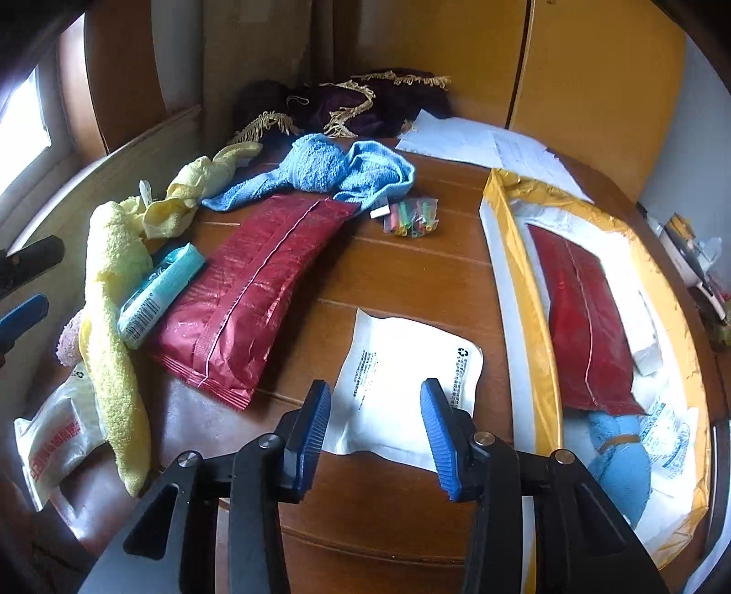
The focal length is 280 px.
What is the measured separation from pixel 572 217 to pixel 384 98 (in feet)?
1.084

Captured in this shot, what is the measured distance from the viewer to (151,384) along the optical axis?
0.410 ft

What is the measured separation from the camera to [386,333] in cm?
14.7

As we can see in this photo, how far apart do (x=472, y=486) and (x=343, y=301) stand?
0.126 metres

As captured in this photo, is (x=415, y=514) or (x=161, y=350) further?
(x=161, y=350)

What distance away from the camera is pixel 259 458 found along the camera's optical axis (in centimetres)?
6.6

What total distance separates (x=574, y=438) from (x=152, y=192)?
0.482 meters

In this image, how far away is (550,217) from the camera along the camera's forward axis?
0.208 m

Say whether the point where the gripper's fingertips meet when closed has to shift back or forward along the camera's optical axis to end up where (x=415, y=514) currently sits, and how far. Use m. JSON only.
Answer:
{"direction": "back", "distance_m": 0.030}

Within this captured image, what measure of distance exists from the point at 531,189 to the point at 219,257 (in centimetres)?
24.6

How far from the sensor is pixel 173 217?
0.188 m

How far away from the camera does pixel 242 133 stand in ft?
0.994

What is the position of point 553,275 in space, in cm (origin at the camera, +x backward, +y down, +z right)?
(-15.8, -2.6, 12.0)

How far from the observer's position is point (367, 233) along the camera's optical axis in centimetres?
20.7

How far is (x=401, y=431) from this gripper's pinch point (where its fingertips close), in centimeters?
2.3

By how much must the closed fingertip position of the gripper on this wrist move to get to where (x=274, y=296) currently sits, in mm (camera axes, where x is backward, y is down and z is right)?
(-14, -46, -53)

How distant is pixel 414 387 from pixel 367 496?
0.056 metres

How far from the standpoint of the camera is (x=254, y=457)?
2.59 inches

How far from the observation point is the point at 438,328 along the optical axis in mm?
159

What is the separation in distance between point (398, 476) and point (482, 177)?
1.038 feet

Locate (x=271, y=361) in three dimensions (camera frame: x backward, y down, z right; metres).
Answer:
(-0.141, 0.025, -0.054)

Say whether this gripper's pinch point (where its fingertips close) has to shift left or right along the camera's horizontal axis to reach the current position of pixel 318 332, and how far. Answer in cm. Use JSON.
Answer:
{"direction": "left", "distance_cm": 3.1}

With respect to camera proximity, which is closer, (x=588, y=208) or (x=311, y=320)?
(x=311, y=320)

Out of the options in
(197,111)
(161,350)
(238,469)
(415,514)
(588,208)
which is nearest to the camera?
(238,469)

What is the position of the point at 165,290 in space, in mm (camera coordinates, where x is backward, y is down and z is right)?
(-130, -14, -120)

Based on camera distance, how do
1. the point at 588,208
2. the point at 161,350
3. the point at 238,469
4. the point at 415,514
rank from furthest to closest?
the point at 588,208, the point at 161,350, the point at 415,514, the point at 238,469
